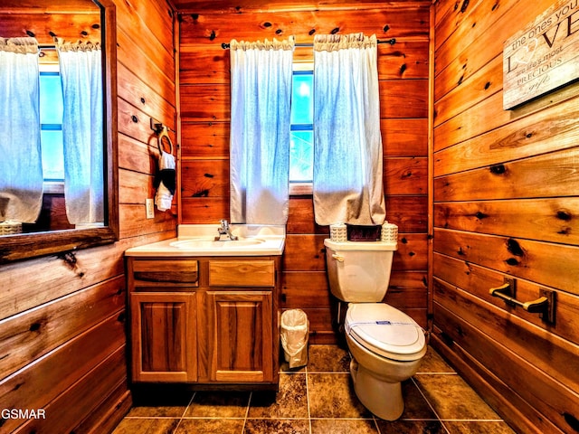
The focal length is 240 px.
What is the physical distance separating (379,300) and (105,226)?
156 centimetres

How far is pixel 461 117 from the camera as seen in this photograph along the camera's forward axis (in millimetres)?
1464

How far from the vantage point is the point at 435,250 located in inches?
68.0

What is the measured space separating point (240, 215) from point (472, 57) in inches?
66.5

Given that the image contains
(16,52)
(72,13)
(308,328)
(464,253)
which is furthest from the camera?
(308,328)

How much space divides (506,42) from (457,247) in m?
1.07

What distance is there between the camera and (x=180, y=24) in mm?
1749

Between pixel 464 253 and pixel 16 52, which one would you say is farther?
pixel 464 253

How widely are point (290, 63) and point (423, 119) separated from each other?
3.36 feet

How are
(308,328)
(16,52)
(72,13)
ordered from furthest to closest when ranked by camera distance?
(308,328) → (72,13) → (16,52)

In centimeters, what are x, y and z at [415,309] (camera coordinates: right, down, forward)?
(93, 68, 177)

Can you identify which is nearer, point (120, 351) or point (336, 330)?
point (120, 351)

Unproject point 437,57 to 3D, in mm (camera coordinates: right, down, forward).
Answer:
(1034, -1116, 1689)

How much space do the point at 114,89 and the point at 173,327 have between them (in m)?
1.18

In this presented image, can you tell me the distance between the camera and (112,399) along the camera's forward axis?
1.14 m

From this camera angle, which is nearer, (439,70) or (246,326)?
(246,326)

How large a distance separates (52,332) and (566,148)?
6.55ft

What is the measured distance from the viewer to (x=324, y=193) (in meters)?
1.69

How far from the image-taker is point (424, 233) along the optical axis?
1.77 meters

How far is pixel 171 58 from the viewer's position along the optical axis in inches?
67.5

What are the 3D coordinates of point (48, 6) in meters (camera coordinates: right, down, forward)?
(-0.87, -0.76, 0.87)

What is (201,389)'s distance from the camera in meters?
1.25

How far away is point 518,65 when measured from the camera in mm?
1050
